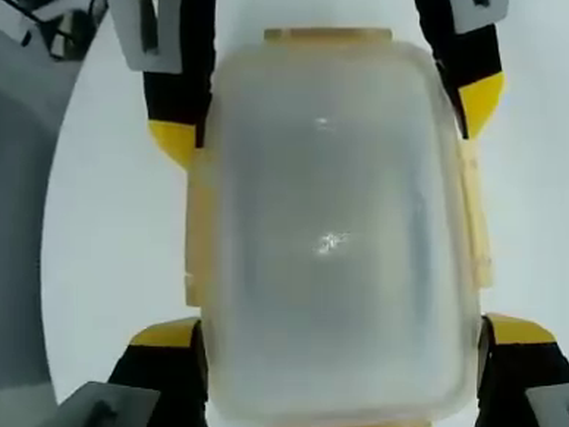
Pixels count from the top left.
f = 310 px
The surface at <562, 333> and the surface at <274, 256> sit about 21.8 cm from each other.
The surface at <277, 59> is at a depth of 16.8 cm.
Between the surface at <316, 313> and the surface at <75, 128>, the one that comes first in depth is the surface at <316, 313>.
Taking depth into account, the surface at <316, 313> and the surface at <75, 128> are 23.9 cm apart.
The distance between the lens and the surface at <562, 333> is 15.0 cm.
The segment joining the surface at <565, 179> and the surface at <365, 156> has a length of 17.4 cm.
